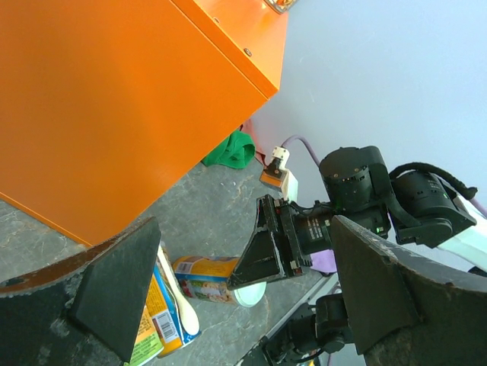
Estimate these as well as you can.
**How far does the TCP still need to travel forward to reach the level of the can at column 202, row 276? Roughly is fine.**
0.09 meters

**Under 0.13 meters from my fingertips to the white spoon?**
no

**How far to the left or right of where the gripper is pointing is the can at column 202, row 276? Roughly is fine.**
left by 0.06 meters

